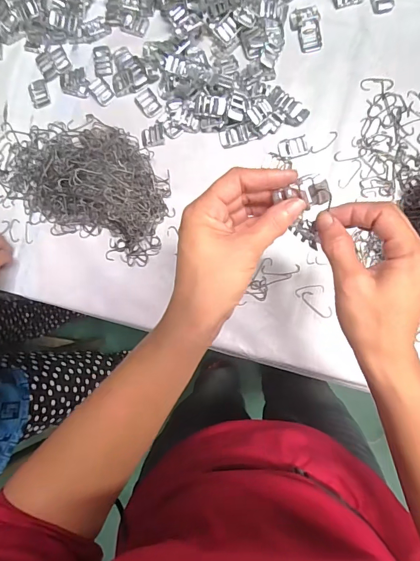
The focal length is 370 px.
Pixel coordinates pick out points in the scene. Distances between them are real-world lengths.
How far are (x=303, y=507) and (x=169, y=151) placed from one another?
0.44m

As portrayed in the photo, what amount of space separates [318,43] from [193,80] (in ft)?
0.58

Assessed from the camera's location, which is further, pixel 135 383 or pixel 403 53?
pixel 403 53

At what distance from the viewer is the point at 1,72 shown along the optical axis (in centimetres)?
55.9

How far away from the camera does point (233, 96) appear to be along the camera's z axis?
48.7cm

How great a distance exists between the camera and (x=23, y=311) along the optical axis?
3.114 ft

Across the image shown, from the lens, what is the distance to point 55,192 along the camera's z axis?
0.50m

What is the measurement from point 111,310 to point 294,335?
0.812 feet

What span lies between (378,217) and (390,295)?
0.179 feet

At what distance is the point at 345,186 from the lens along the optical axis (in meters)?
0.49

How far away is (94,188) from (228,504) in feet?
1.23

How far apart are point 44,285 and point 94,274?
7.3cm

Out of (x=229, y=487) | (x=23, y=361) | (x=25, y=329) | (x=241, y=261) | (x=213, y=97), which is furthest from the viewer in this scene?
(x=25, y=329)

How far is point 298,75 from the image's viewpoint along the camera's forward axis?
505 millimetres

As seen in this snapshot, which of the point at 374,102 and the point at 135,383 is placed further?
the point at 374,102

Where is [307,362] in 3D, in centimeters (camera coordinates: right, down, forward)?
(12.4, 10.4, 47.6)

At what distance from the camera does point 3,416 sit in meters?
0.63

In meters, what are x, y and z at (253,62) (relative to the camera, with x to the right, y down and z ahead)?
(0.058, -0.293, 0.504)

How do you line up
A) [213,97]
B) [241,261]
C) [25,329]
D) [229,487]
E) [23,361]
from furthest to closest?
[25,329]
[23,361]
[213,97]
[229,487]
[241,261]

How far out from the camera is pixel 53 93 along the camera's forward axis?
0.54 m

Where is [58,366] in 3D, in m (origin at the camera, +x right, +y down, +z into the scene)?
(-0.309, 0.174, 0.763)

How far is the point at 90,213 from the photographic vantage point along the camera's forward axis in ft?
1.65
